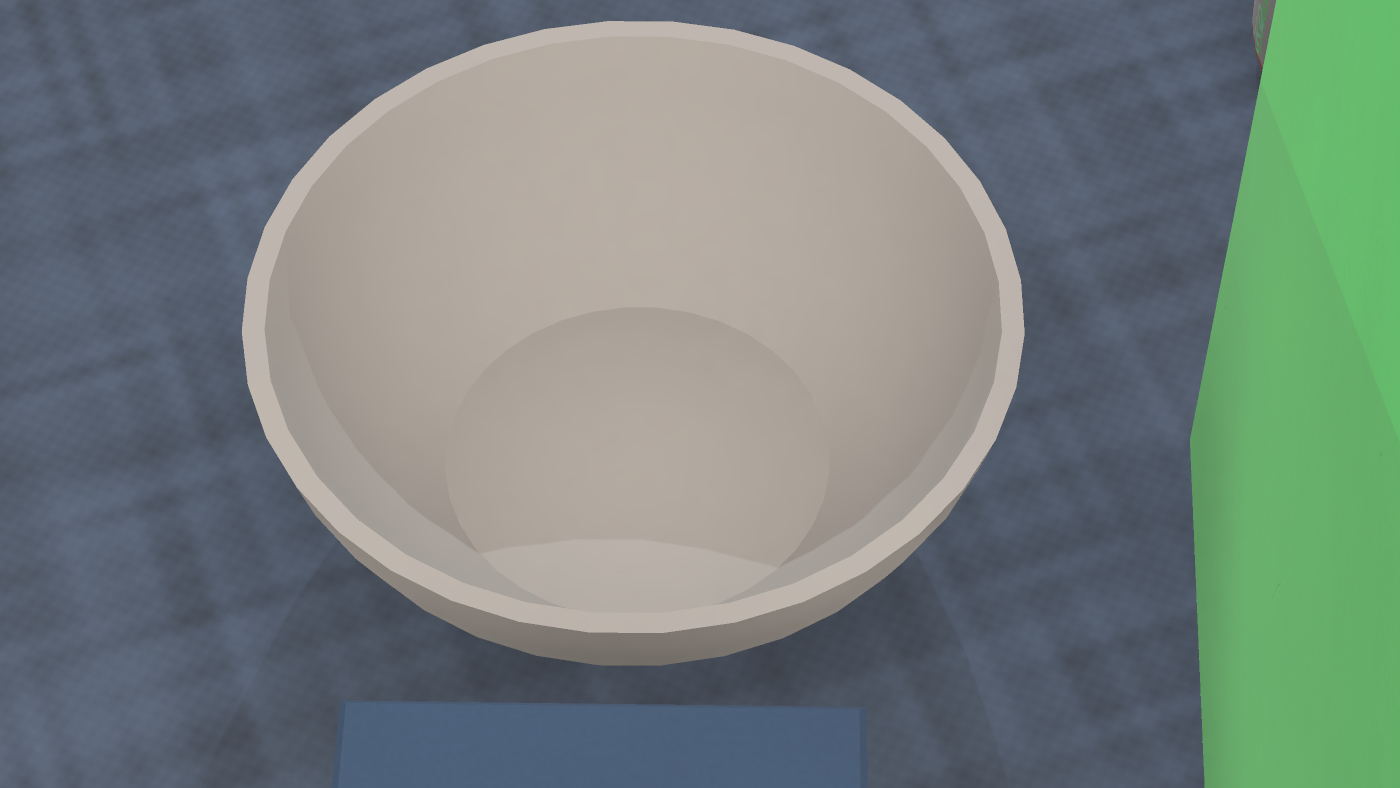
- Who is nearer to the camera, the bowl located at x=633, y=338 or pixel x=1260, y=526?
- pixel x=1260, y=526
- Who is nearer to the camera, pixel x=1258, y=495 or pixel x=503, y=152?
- pixel x=1258, y=495
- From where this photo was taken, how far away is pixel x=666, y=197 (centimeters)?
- 48.8 cm
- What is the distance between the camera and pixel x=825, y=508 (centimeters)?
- 46.7 cm
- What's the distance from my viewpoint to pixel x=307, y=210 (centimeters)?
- 45.8 cm
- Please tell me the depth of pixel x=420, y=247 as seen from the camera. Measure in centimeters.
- 47.8 cm
